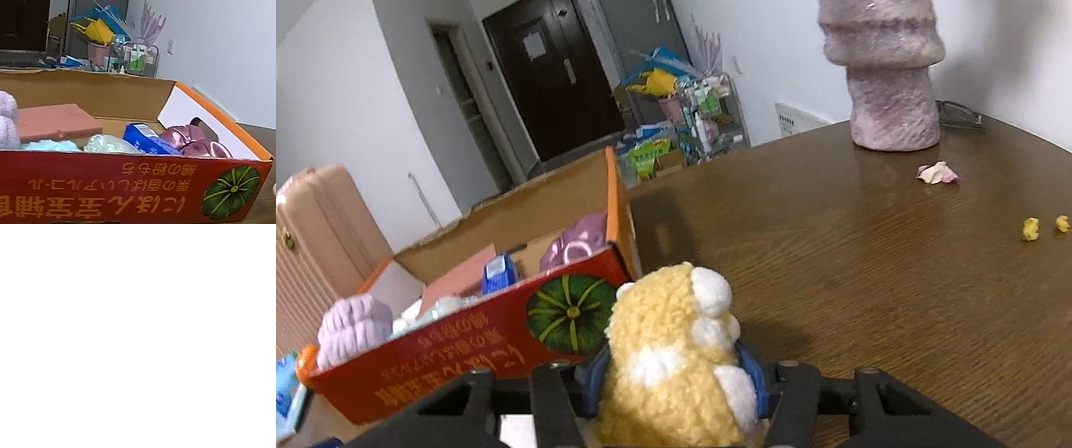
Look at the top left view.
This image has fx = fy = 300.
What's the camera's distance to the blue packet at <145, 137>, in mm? Roughly 271 mm.
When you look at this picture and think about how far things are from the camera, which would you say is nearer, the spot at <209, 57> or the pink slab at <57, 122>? The pink slab at <57, 122>.
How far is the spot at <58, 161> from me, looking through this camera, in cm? Its depth is about 18.5 cm.
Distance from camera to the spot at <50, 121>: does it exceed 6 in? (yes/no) yes
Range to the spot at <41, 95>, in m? Somewhere near 0.392 m.
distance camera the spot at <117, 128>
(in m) The depth is 0.414 m.
